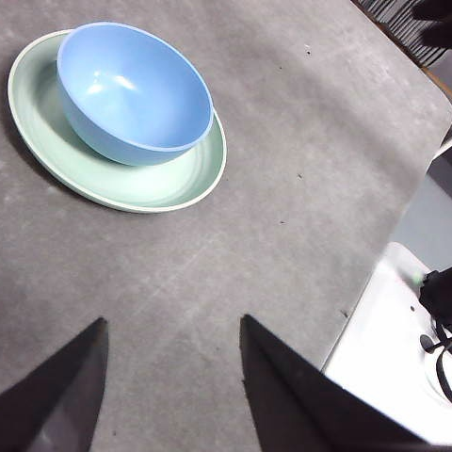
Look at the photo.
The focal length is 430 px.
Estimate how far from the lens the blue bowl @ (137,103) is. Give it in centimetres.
41.5 cm.

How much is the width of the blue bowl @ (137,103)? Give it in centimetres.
13.1 cm.

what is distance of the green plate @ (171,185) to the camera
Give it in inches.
15.4 in.

